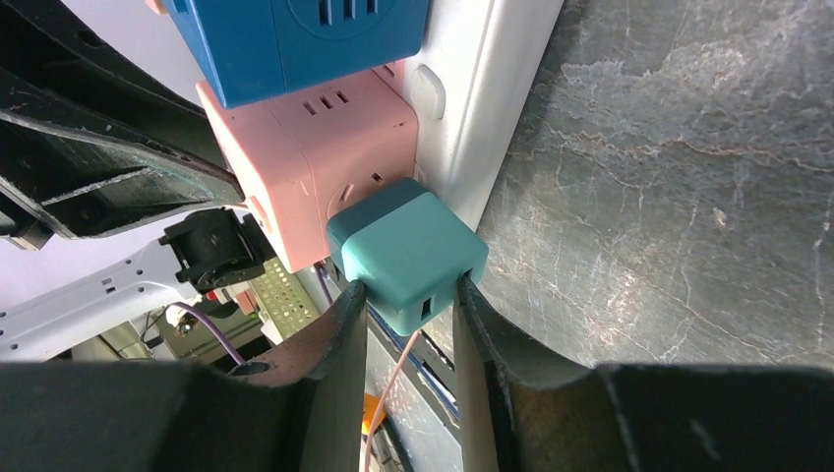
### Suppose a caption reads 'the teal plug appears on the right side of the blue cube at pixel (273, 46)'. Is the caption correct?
yes

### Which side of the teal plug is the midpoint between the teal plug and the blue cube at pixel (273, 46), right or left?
left

